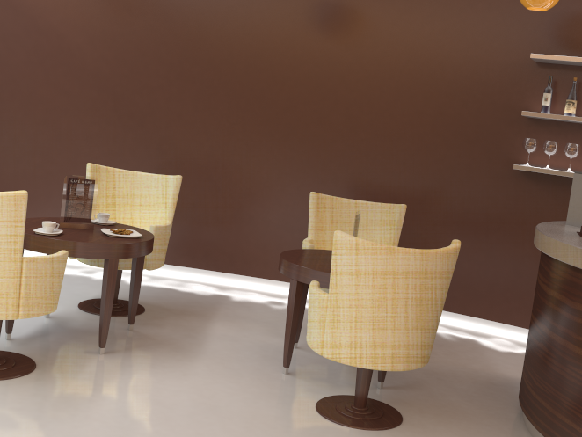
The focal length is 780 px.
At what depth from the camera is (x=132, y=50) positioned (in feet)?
22.5

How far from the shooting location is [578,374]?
378 cm

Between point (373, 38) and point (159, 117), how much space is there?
1997 mm

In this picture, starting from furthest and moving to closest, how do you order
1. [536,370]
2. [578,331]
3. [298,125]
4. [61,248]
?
[298,125], [61,248], [536,370], [578,331]

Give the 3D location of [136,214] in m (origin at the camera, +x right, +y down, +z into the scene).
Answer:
(-1.18, -0.04, 5.99)

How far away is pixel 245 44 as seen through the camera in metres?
6.77

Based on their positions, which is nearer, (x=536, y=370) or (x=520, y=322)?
(x=536, y=370)

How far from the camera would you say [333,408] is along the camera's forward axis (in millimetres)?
4273

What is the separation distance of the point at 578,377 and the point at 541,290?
0.63 meters

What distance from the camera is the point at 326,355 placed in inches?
158

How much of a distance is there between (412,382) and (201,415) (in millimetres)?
1524

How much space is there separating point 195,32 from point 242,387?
3.53 meters

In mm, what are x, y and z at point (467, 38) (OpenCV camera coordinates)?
(1457, -1489, 6355)

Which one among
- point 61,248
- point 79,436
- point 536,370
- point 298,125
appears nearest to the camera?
point 79,436

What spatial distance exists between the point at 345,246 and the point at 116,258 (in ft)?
5.03

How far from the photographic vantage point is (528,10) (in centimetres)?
615

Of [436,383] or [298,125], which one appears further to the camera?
[298,125]

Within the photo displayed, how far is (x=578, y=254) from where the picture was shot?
148 inches

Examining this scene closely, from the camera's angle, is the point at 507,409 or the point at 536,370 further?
the point at 507,409

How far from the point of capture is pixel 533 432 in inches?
167

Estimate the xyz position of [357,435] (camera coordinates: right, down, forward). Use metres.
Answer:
(0.34, 1.09, 3.97)

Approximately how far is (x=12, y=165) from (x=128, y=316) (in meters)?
2.50

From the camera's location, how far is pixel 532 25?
20.2 feet
